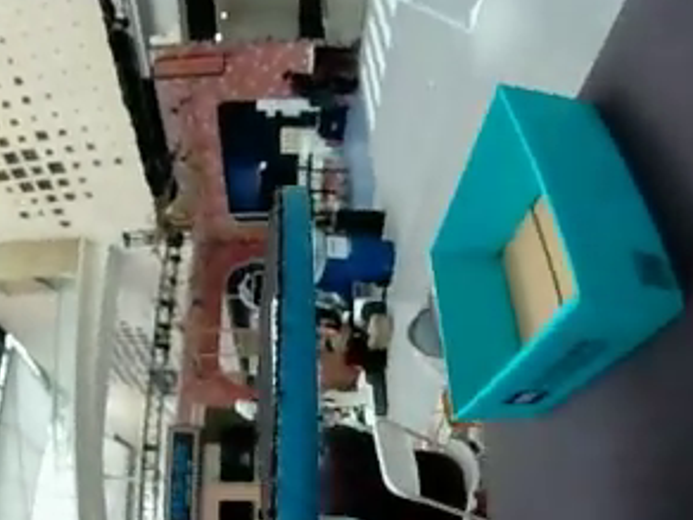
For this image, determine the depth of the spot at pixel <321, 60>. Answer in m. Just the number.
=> 6.28
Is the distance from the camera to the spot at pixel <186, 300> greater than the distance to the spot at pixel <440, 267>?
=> Yes
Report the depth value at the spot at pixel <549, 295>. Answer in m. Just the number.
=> 0.69
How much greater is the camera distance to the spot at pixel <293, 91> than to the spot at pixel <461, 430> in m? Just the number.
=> 4.20
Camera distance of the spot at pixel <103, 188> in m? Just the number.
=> 7.22
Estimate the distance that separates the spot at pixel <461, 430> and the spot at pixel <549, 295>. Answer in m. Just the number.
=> 1.85
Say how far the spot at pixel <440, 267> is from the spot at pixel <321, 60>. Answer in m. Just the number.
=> 6.09
